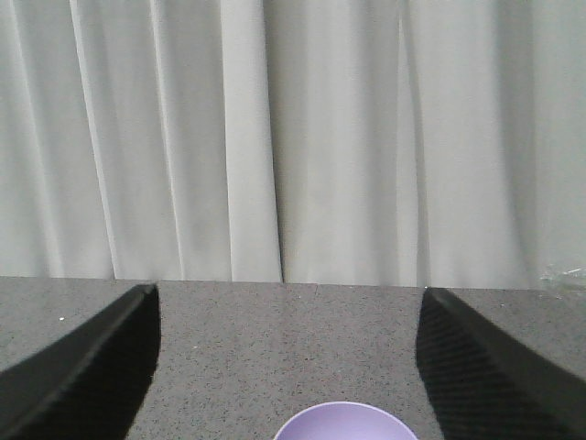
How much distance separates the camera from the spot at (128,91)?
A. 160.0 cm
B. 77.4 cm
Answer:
B
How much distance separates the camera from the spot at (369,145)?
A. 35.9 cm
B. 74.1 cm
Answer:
B
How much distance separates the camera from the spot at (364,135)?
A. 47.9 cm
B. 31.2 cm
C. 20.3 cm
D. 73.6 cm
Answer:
D
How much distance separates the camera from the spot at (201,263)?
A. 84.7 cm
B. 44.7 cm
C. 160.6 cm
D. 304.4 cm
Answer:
A
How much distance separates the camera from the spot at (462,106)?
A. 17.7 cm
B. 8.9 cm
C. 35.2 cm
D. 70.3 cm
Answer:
D
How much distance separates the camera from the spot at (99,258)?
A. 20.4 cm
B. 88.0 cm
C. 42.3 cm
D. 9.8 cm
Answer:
B
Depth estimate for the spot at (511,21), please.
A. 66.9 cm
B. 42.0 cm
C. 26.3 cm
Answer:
A
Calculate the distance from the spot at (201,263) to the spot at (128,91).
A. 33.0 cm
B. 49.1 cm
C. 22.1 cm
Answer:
A
